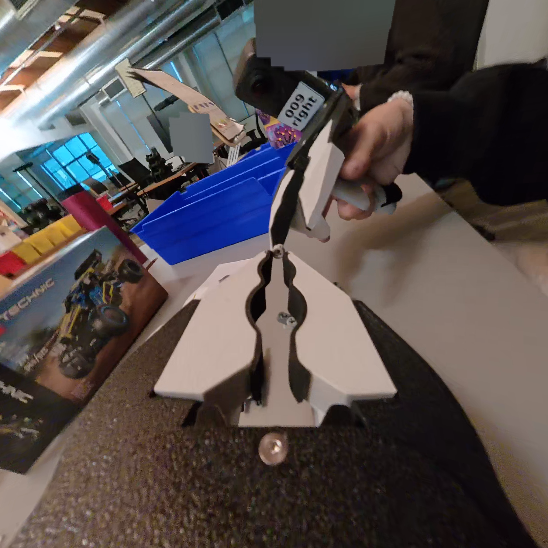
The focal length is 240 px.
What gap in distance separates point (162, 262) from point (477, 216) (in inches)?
62.64

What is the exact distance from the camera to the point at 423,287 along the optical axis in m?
0.220

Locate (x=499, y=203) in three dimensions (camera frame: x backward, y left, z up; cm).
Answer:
(-28.1, -25.8, 8.1)

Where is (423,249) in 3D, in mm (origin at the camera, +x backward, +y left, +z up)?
(-256, -156, 25)

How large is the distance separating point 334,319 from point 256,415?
0.148m

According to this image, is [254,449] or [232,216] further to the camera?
[232,216]

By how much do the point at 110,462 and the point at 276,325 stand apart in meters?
0.214

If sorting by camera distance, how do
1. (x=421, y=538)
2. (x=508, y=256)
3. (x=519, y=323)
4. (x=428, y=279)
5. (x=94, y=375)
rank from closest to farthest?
(x=421, y=538) → (x=519, y=323) → (x=428, y=279) → (x=508, y=256) → (x=94, y=375)

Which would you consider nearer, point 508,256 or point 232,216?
point 508,256

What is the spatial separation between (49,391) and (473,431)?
370 millimetres

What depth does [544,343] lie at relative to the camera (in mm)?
150

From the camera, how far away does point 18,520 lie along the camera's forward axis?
0.689ft

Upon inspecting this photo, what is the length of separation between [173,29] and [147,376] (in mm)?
7036

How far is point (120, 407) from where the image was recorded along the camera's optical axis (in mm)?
60

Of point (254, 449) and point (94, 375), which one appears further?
point (94, 375)

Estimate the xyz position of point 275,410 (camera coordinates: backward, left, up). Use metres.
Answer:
(-0.190, -0.001, -0.107)

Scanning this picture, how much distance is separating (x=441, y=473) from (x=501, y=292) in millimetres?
199

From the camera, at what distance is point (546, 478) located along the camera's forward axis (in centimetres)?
11.0

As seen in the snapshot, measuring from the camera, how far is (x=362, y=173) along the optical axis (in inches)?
7.68

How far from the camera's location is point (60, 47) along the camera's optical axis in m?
4.653

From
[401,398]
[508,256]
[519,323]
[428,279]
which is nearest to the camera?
[401,398]

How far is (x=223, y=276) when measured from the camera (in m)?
0.392

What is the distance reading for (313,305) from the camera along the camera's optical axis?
0.309 feet
